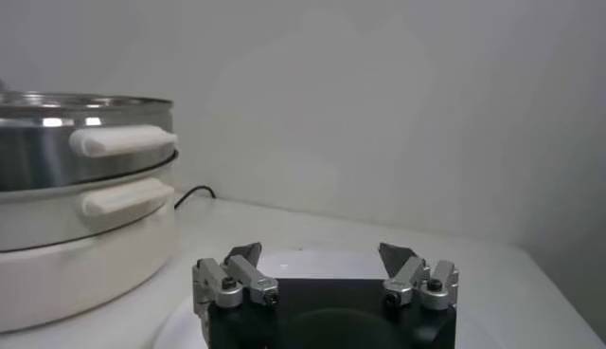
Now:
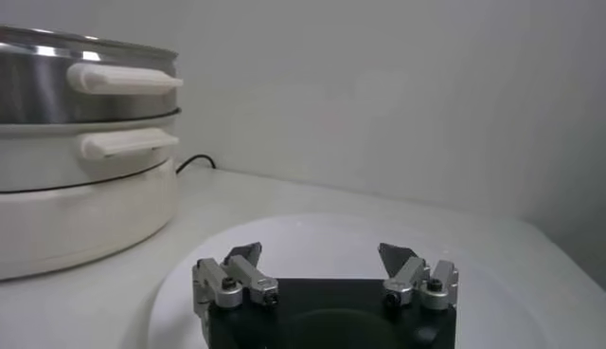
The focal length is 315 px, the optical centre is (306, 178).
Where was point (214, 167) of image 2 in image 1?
[214, 197]
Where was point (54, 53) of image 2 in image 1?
[58, 123]
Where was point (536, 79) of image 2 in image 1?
[522, 114]
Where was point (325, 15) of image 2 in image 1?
[317, 54]
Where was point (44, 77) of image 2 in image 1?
[48, 146]
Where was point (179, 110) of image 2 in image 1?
[176, 154]
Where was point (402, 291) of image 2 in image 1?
on the gripper
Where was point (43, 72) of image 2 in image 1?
[47, 142]
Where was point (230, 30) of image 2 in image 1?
[227, 67]
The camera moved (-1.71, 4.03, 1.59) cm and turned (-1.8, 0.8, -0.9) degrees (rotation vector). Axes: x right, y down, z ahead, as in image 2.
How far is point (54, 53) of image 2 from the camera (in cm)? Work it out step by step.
Match in image 1: (58, 123)
Lens distortion: small
Without the rotation = (58, 123) rotated by (1.8, -0.8, 0.9) degrees = (50, 108)
Shift in y = 108 - 53 = 55 px
Pixels from centre = 108 - 178 = -70 px
Depth = (focal length × move down - pixels from centre × move ahead) / shift = (315 × 4.03 - (-70) × 1.59) / 55 = (1269.45 - (-111.3)) / 55 = 1380.75 / 55 = 25.1 cm
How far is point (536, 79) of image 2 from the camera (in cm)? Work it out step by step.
Match in image 1: (522, 114)
Lens distortion: small
Without the rotation = (522, 114) rotated by (1.8, -0.8, 0.9) degrees = (518, 108)
Shift in y = 108 - 79 = 29 px
Pixels from centre = 108 - 178 = -70 px
Depth = (focal length × move down - pixels from centre × move ahead) / shift = (315 × 4.03 - (-70) × 1.59) / 29 = (1269.45 - (-111.3)) / 29 = 1380.75 / 29 = 47.6 cm
